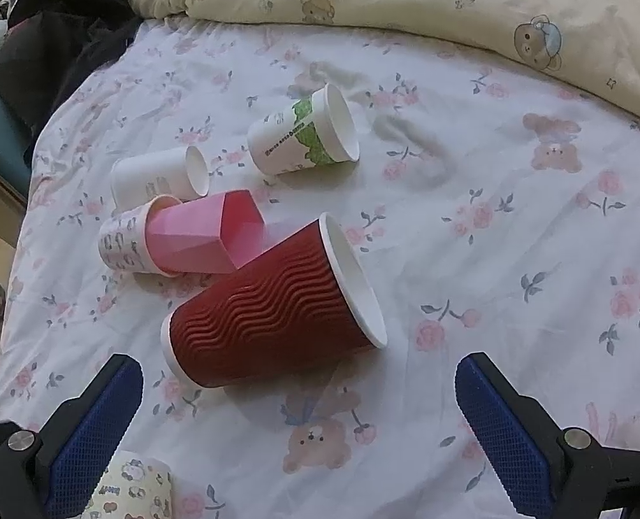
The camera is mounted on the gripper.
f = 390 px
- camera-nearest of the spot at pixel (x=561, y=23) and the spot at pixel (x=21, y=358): the spot at pixel (x=561, y=23)
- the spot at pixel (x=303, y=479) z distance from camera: 21.5 cm
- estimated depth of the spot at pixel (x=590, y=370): 18.4 cm
